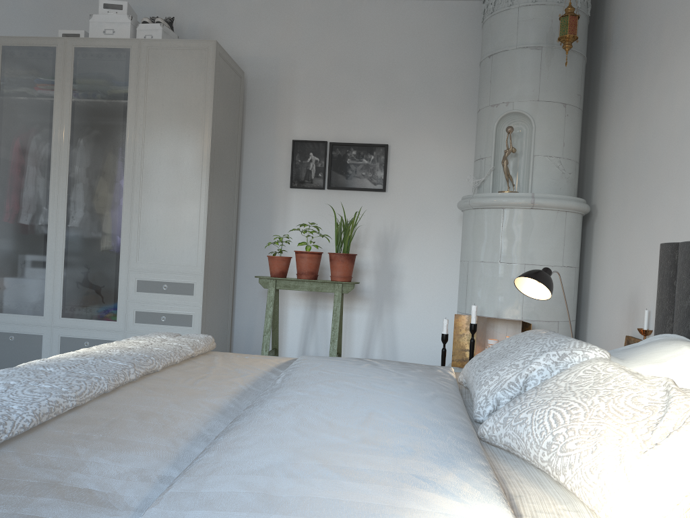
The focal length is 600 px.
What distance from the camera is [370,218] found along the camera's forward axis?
4.23 m

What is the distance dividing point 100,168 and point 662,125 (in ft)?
17.5

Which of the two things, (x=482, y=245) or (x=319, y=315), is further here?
(x=319, y=315)

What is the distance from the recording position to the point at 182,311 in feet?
11.9

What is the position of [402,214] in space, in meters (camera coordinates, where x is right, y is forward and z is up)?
(0.41, 4.20, 0.39)

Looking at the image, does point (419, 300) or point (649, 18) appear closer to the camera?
point (649, 18)

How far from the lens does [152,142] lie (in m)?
3.62

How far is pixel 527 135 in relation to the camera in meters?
3.48

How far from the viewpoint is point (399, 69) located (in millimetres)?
4189

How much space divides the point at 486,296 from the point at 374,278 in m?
0.99

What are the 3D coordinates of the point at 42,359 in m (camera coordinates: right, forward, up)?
(-0.81, 1.61, -0.24)

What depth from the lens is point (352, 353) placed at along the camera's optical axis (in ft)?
14.0

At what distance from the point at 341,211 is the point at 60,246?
6.04 feet

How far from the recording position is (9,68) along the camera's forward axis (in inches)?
248

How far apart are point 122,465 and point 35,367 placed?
0.61m

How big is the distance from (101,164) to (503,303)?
4642 mm

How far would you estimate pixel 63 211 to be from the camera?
3686 mm

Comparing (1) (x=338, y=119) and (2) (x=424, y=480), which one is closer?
(2) (x=424, y=480)

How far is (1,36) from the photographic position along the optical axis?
3.71 meters

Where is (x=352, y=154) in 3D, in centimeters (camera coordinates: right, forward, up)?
(5, 422, 81)

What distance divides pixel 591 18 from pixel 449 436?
366 cm

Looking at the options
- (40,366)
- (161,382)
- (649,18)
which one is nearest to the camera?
(40,366)

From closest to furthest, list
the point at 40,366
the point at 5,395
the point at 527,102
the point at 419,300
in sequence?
the point at 5,395 → the point at 40,366 → the point at 527,102 → the point at 419,300
